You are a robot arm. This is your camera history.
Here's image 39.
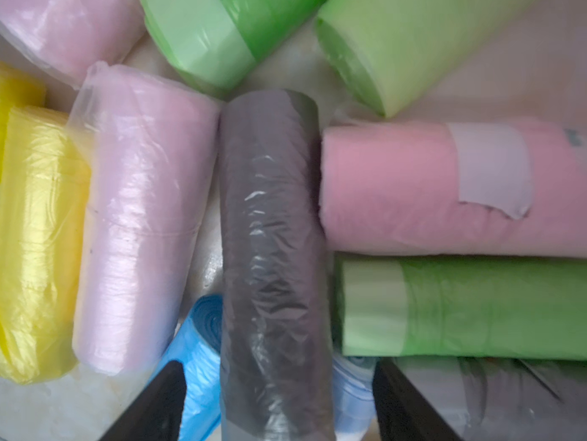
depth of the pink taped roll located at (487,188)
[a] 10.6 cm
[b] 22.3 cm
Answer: a
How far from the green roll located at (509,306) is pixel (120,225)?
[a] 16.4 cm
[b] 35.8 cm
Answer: a
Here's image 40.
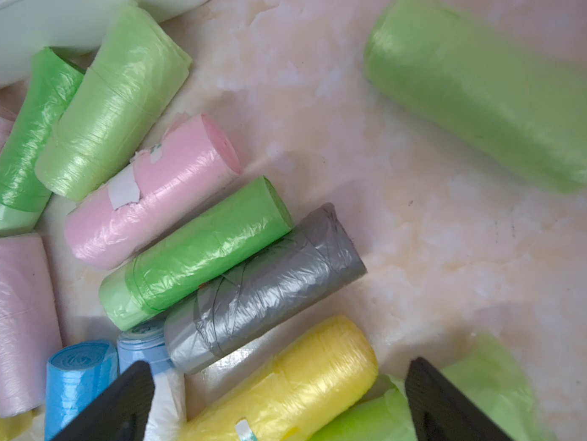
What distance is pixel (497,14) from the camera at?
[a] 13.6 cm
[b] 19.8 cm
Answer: b
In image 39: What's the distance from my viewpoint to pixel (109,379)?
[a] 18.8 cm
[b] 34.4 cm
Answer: a
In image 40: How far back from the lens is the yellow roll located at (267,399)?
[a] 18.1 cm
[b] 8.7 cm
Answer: a
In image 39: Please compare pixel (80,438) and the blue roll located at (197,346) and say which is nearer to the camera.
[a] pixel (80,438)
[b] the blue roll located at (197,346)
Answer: b
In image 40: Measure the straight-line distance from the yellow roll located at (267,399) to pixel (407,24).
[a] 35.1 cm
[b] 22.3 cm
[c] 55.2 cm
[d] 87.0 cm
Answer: b
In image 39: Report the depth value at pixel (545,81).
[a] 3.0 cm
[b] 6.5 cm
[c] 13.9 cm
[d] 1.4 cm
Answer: c
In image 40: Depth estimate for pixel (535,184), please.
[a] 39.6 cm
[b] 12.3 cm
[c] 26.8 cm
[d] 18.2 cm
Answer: d
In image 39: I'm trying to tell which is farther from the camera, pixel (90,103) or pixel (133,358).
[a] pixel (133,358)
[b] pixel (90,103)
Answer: a
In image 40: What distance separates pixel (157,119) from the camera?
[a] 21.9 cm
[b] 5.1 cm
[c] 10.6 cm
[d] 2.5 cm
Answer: a
